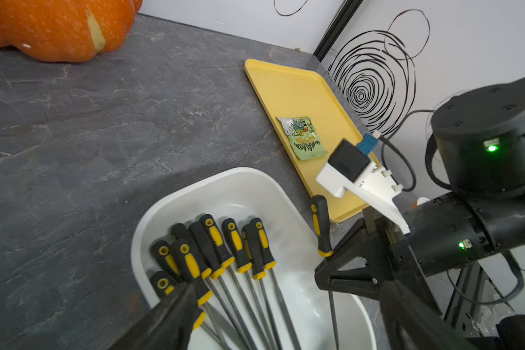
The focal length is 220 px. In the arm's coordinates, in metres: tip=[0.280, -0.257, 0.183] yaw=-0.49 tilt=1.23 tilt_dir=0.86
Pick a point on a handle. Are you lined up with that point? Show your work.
Handle: pixel (229, 227)
Where the gripper would land if lowered straight down: (193, 333)
Gap right in the picture: about 0.013 m
Gap up in the picture: about 0.097 m
Picture right, in the arm's axes = (cos(yaw), sin(yaw)) = (cos(-0.49), sin(-0.49)) = (0.882, -0.471)
Picture up, in the arm's axes = (-sin(yaw), cos(yaw)) = (0.471, 0.882)
Move = gap right * picture right + gap up * picture up = 0.013 * (0.882, -0.471) + 0.097 * (0.471, 0.882) = (0.057, 0.079) m
Goal = tip + move = (0.280, -0.257) + (0.057, 0.079) = (0.337, -0.178) m
Distance to move = sqrt(0.057^2 + 0.079^2) = 0.097 m
Lined up (within 0.02 m)? 0.097 >= 0.02, so no
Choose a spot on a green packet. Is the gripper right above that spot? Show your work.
Green packet: pixel (297, 127)
Where the gripper would land if lowered straight down: (193, 333)
Gap right in the picture: about 0.121 m
Gap up in the picture: about 0.333 m
Picture right, in the arm's axes = (cos(yaw), sin(yaw)) = (cos(-0.49), sin(-0.49)) = (0.882, -0.471)
Picture up, in the arm's axes = (-sin(yaw), cos(yaw)) = (0.471, 0.882)
Move = gap right * picture right + gap up * picture up = 0.121 * (0.882, -0.471) + 0.333 * (0.471, 0.882) = (0.264, 0.237) m
Goal = tip + move = (0.280, -0.257) + (0.264, 0.237) = (0.544, -0.020) m
Distance to move = sqrt(0.264^2 + 0.237^2) = 0.355 m
Lined up (within 0.02 m)? 0.355 >= 0.02, so no
